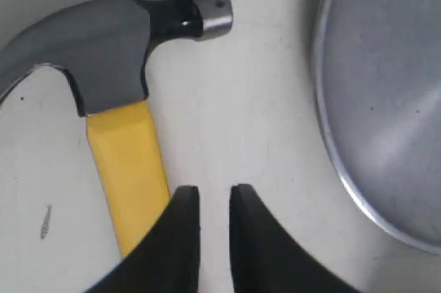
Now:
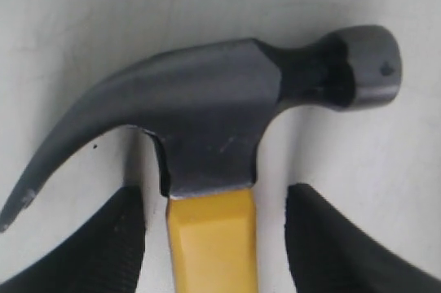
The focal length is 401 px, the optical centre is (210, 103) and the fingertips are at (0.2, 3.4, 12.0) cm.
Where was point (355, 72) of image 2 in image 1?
[199, 8]
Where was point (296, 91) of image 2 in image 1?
[163, 29]
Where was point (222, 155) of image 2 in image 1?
[118, 76]
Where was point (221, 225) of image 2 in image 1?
[128, 130]
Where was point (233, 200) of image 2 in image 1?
[133, 110]
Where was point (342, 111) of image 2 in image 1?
[200, 41]
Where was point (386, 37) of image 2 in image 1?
out of view
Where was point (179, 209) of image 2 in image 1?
[94, 122]
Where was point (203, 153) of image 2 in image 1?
[103, 76]
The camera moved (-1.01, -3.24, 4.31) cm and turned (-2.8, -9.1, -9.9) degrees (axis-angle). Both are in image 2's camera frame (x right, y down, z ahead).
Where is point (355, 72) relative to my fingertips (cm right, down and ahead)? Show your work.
Match in image 1: (199, 8)
Lens distortion: small
Without the rotation = (199, 8) rotated by (2.8, 9.1, 9.9) degrees = (282, -9)
Shift in y = -9 - 72 = -81 px
Pixels from centre = -9 - 103 = -112 px
Depth = (focal length × move down - pixels from centre × move ahead) / shift = (401 × (-3.24) - (-112) × 4.31) / (-81) = (-1299.24 - (-482.72)) / (-81) = -816.52 / (-81) = 10.1 cm
Right of the camera = (x - centre x) × depth / focal length = (355 - 210) × 10.1 / 401 = 3.7 cm
Down from the camera = (y - centre y) × depth / focal length = (72 - 103) × 10.1 / 401 = -0.8 cm
From the fingertips = (right, down, depth) - fingertips = (3.7, -0.8, 10.1) - (0.2, 3.4, 12.0) = (3.5, -4.2, -1.9) cm
Is that point where the fingertips would close? no
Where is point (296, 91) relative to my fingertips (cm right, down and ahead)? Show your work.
Match in image 1: (163, 29)
Lens distortion: small
Without the rotation = (163, 29) rotated by (2.8, 9.1, 9.9) degrees = (242, 7)
Shift in y = 7 - 91 = -84 px
Pixels from centre = 7 - 103 = -96 px
Depth = (focal length × move down - pixels from centre × move ahead) / shift = (401 × (-3.24) - (-96) × 4.31) / (-84) = (-1299.24 - (-413.76)) / (-84) = -885.48 / (-84) = 10.5 cm
Right of the camera = (x - centre x) × depth / focal length = (296 - 210) × 10.5 / 401 = 2.3 cm
Down from the camera = (y - centre y) × depth / focal length = (91 - 103) × 10.5 / 401 = -0.3 cm
From the fingertips = (right, down, depth) - fingertips = (2.3, -0.3, 10.5) - (0.2, 3.4, 12.0) = (2.1, -3.7, -1.5) cm
Is that point where the fingertips would close? no
